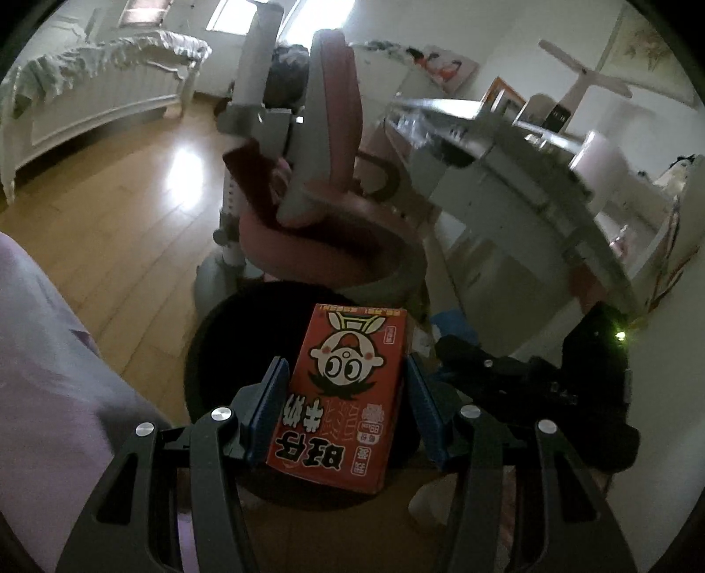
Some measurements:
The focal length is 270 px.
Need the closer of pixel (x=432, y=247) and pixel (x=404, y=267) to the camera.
pixel (x=404, y=267)
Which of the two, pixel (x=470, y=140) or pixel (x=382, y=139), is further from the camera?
pixel (x=382, y=139)
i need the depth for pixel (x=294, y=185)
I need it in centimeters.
43.3
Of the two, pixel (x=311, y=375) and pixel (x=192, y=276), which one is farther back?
pixel (x=192, y=276)
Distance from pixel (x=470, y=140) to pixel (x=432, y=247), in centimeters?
95.0
